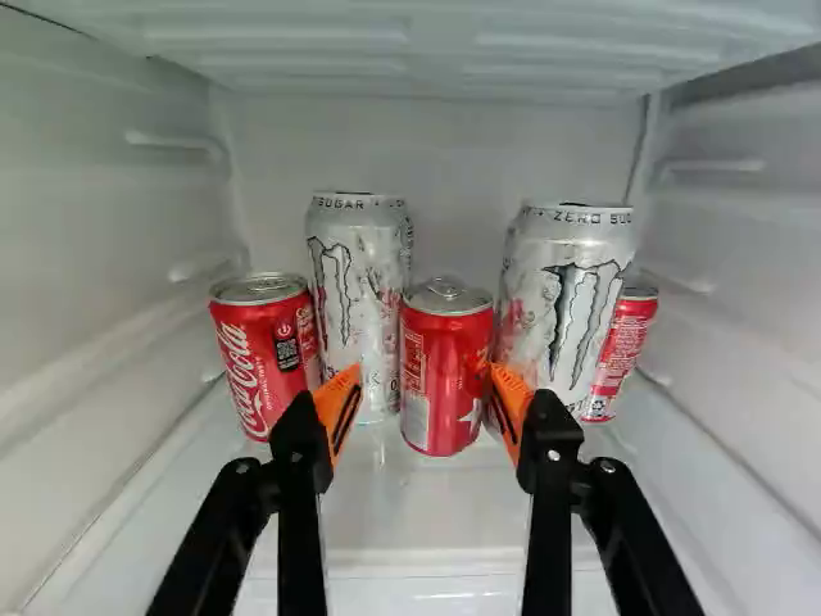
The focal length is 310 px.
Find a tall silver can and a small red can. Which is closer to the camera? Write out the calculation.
Tall silver can: pixel (568, 250), depth ≈ 14.1 cm
Small red can: pixel (636, 304), depth ≈ 18.4 cm
Comparison: 14.1 < 18.4
Answer: tall silver can
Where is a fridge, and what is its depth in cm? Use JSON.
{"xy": [175, 131], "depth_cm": 20.3}
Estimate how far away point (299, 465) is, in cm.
11.7
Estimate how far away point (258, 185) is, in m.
0.270
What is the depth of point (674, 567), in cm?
8.3
